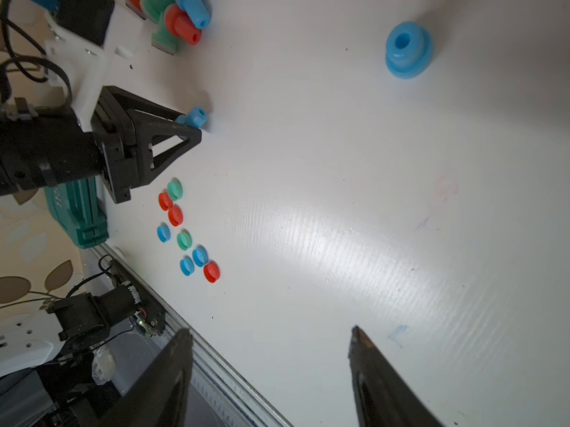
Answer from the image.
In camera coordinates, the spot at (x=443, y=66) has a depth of 15cm.
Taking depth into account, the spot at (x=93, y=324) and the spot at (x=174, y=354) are 47cm apart.
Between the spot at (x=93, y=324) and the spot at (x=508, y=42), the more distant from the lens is the spot at (x=93, y=324).
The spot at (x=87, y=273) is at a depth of 63cm.
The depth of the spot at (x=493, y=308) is 18cm.
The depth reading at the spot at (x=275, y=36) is 20cm.
